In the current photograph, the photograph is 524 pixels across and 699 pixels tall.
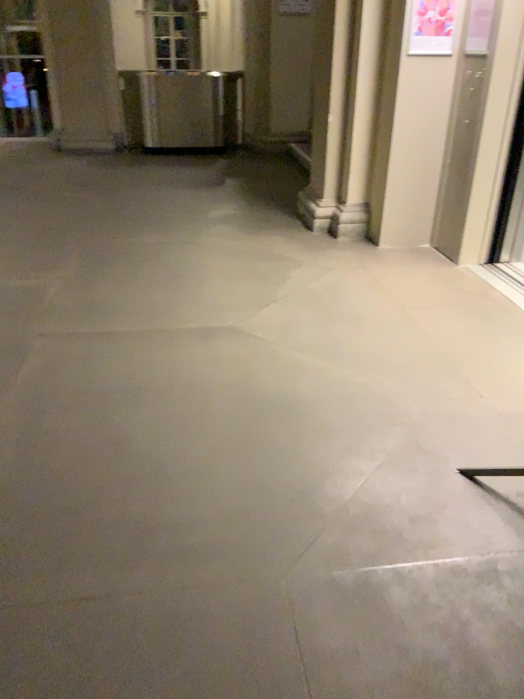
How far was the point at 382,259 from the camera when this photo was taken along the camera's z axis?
4.28 meters

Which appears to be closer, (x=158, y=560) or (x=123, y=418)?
(x=158, y=560)

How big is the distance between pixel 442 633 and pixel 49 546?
46.1 inches

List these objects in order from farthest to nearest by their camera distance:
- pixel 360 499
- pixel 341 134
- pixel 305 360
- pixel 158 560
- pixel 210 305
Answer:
1. pixel 341 134
2. pixel 210 305
3. pixel 305 360
4. pixel 360 499
5. pixel 158 560

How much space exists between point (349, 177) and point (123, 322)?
2349mm

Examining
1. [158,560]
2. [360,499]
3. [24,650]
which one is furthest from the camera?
[360,499]

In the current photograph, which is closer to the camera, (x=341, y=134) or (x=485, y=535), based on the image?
(x=485, y=535)

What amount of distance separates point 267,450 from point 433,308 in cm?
172

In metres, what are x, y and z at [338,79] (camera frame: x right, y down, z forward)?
(0.59, -2.01, 4.47)

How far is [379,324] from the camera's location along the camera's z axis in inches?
129

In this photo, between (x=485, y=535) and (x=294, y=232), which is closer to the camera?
(x=485, y=535)

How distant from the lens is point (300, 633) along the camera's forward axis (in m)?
1.54

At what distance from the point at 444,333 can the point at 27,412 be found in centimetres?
215

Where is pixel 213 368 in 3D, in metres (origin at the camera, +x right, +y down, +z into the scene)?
(-0.23, 0.13, 2.80)

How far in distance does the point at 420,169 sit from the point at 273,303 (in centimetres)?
171

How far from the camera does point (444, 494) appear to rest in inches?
79.9

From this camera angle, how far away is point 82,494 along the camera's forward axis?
2002 mm

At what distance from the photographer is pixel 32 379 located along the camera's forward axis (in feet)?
8.77

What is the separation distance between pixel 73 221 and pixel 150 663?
13.6ft

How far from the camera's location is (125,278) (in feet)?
12.5

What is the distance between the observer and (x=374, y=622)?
1.58 m

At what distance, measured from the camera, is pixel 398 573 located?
173cm

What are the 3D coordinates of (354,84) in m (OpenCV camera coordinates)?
(0.70, -1.93, 4.36)
